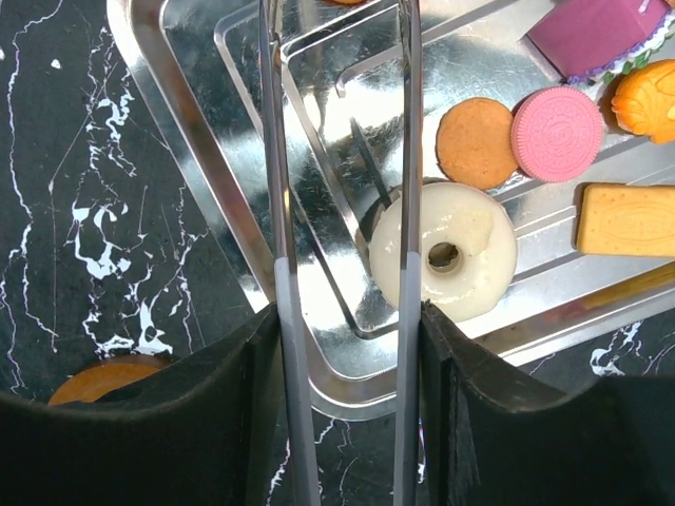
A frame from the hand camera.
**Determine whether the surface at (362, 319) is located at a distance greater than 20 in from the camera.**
No

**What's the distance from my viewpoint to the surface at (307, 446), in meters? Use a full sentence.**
From where the picture was taken, the surface at (307, 446) is about 0.122 m away.

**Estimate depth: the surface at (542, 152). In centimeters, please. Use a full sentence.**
From the viewpoint of this photo, the surface at (542, 152) is 20.9 cm away.

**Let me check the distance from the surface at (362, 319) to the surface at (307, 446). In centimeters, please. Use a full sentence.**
In the real scene, the surface at (362, 319) and the surface at (307, 446) are separated by 13.1 cm, point to point.

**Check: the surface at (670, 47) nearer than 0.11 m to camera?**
No

